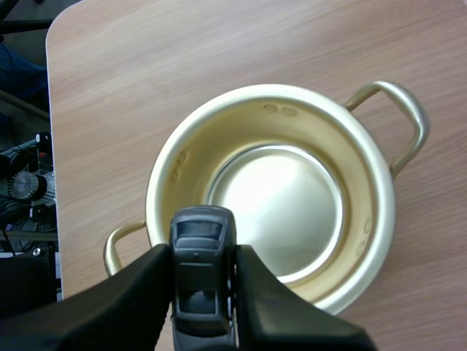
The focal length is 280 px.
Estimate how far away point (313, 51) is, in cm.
28.0
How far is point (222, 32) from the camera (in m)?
0.313
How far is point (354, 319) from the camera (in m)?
0.218
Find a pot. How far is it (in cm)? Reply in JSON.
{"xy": [276, 153], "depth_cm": 25.7}
